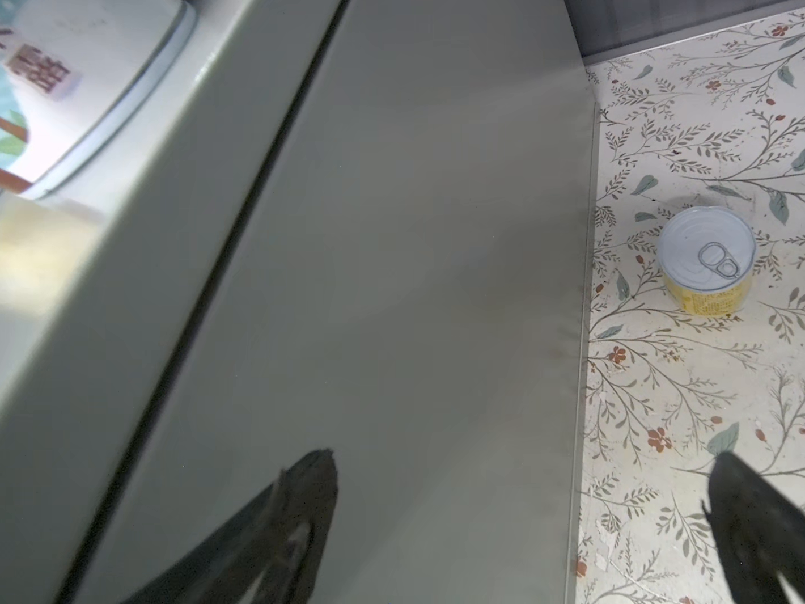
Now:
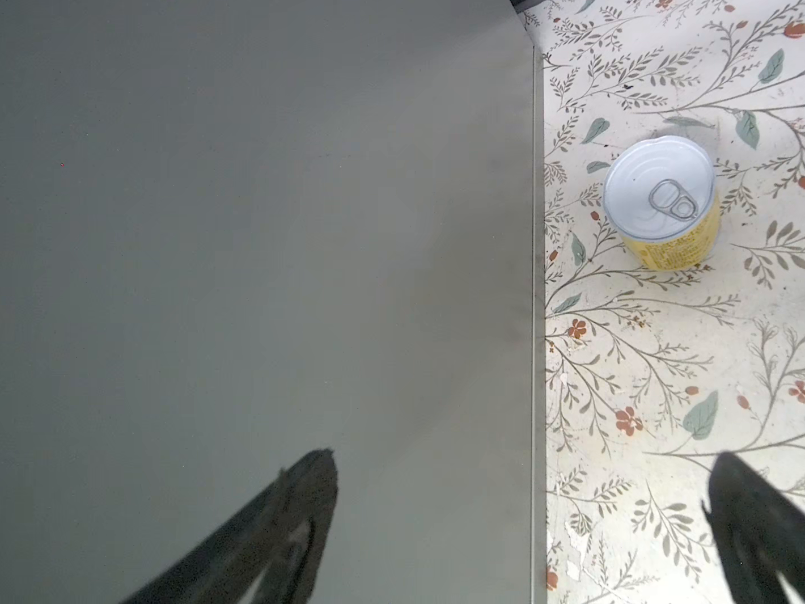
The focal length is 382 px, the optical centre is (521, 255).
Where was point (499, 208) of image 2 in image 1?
[566, 243]
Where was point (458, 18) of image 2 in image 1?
[554, 83]
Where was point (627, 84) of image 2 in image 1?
[676, 150]
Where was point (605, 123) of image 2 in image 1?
[653, 181]
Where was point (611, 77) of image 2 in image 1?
[662, 141]
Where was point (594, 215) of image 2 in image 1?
[639, 259]
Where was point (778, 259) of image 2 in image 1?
[797, 320]
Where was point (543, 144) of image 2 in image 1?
[596, 189]
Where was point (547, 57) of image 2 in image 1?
[604, 113]
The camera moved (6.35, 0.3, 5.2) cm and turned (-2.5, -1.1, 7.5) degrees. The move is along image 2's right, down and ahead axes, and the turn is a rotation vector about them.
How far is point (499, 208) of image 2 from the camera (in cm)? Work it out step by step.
Match in image 1: (566, 243)
Lens distortion: small
With the camera's turn undone = (566, 243) rotated by (2.5, 1.1, -7.5) degrees = (571, 220)
Disparity in x = 571 - 499 = 72 px
Pixels from centre = 571 - 521 = 50 px
Depth = (focal length * move right - pixels from centre * move ahead) / disparity = (382 * 6.35 - 50 * 5.2) / 72 = (2425.7 - 260) / 72 = 2165.7 / 72 = 30.1 cm
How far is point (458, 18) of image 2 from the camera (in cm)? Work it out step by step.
Match in image 1: (554, 83)
Lens distortion: small, but non-square pixels can throw off triangulation
Depth ~ 29.2 cm
